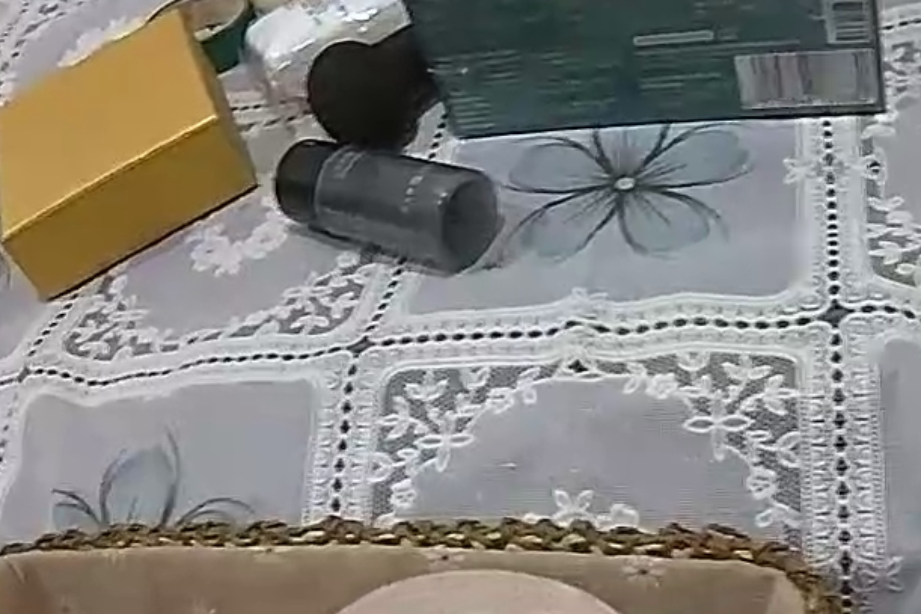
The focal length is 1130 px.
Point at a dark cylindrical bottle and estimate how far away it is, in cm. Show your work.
Pixel: (437, 214)
Endpoints: (377, 248), (395, 154)
Size in pixels = √((395 - 377)² + (248 - 154)²) = 96 px
Physical size ≈ 2.7 cm
Distance = focal length · physical size / size in pixels = 1130 · 2.7 / 96 = 31.8 cm
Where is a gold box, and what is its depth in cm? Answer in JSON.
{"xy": [119, 147], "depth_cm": 34.8}
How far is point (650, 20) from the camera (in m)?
0.30
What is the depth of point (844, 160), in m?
0.30
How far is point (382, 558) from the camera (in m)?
0.26
